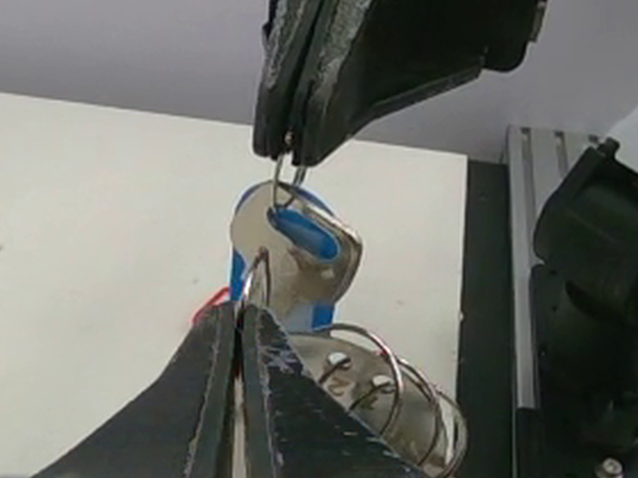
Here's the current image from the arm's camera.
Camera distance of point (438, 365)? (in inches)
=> 23 in
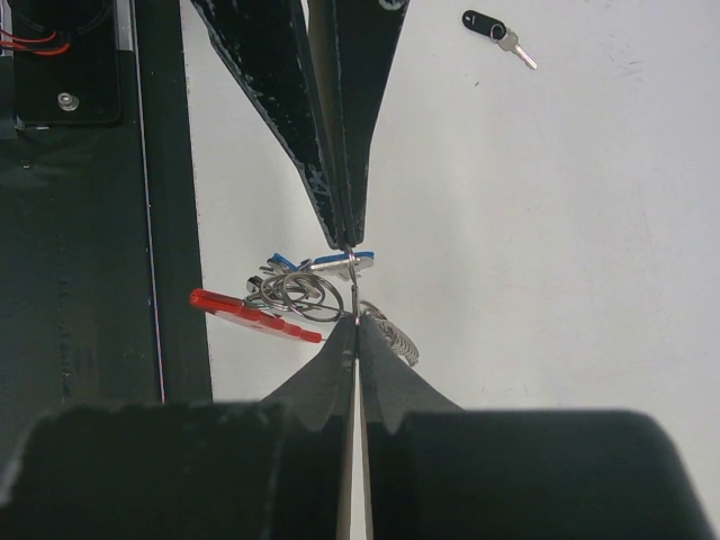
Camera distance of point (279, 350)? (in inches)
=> 14 in
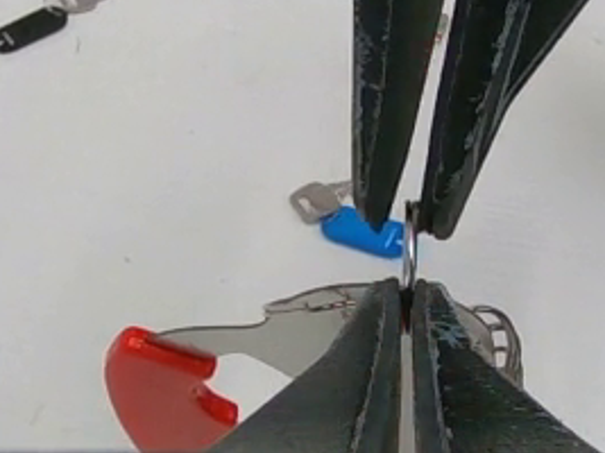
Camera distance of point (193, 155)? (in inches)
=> 19 in
